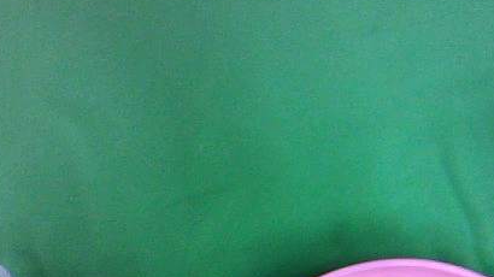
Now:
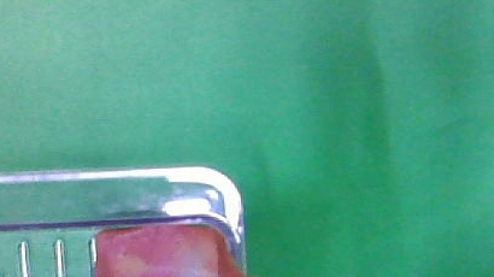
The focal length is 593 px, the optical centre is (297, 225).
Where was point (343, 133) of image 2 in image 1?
[92, 225]
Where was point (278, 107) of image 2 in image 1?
[41, 217]
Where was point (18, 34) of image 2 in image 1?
out of view
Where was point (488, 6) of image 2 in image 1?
[172, 131]
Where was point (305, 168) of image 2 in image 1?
[69, 253]
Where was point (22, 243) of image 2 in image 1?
out of view
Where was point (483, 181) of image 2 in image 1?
[195, 239]
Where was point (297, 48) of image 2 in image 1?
[47, 176]
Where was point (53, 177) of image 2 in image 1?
out of view
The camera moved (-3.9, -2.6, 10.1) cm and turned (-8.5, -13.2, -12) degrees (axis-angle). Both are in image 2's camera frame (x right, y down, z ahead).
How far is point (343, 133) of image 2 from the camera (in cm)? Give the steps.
In image 1: (92, 225)
Lens distortion: small
Without the rotation = (92, 225) rotated by (8.5, 13.2, 12) degrees = (247, 111)
Parallax in x = 247 - 343 = -96 px
Pixels from centre = 247 - 297 = -50 px
Depth = (focal length · move right - pixels from centre · move ahead) / parallax = (593 · (-3.9) - (-50) · 10.1) / (-96) = (-2312.7 - (-505)) / (-96) = -1807.7 / (-96) = 18.8 cm
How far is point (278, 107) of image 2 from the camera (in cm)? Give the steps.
In image 1: (41, 217)
Lens distortion: small
Without the rotation = (41, 217) rotated by (8.5, 13.2, 12) degrees = (203, 95)
Parallax in x = 203 - 278 = -75 px
Pixels from centre = 203 - 297 = -94 px
Depth = (focal length · move right - pixels from centre · move ahead) / parallax = (593 · (-3.9) - (-94) · 10.1) / (-75) = (-2312.7 - (-949.4)) / (-75) = -1363.3 / (-75) = 18.2 cm
